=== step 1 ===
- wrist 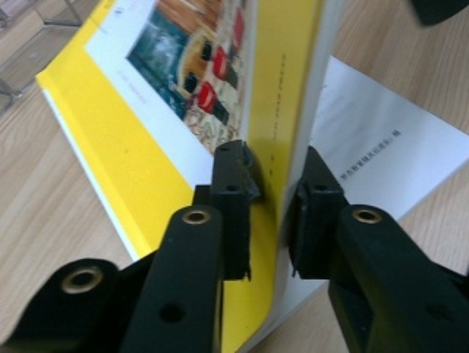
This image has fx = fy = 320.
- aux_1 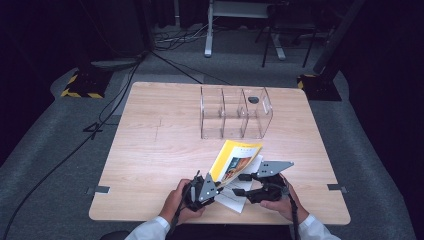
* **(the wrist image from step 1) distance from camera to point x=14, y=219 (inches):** 6.9
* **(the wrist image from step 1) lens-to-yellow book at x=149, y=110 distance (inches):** 7.7
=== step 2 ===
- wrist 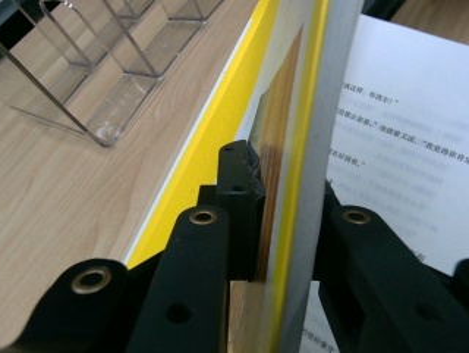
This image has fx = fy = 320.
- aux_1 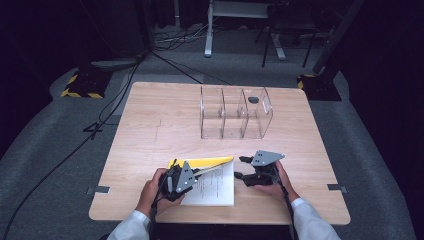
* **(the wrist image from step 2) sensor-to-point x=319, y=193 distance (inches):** 2.7
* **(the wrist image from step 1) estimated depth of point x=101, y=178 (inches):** 7.0
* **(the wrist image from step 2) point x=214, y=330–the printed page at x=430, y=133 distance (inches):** 5.8
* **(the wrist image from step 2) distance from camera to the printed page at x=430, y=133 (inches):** 5.9
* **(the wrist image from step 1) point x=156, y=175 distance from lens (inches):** 6.7
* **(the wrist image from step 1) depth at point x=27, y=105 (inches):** 9.0
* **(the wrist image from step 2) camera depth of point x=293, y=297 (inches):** 2.8
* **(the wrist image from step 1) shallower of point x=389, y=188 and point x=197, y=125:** point x=389, y=188
